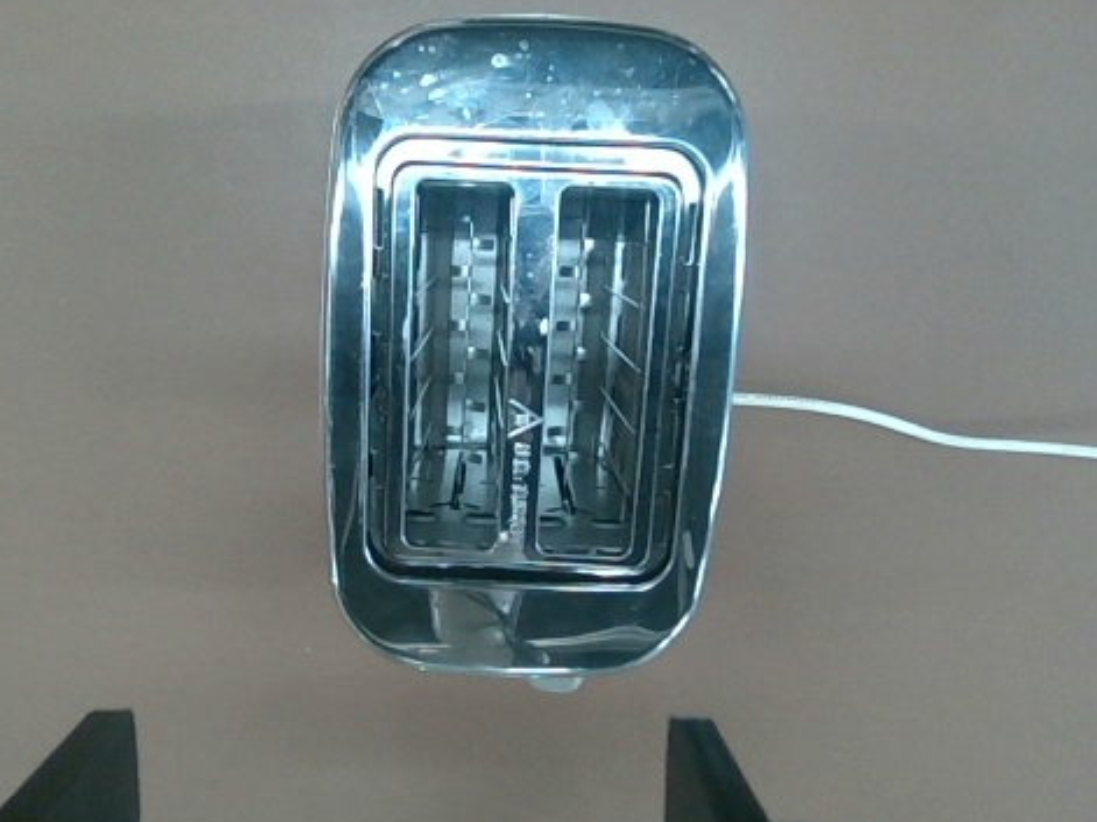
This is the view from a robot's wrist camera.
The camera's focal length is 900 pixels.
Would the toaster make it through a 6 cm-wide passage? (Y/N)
N
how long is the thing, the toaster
Roughly 24.5 cm.
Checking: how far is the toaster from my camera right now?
It's roughly 33.9 cm from the lens.
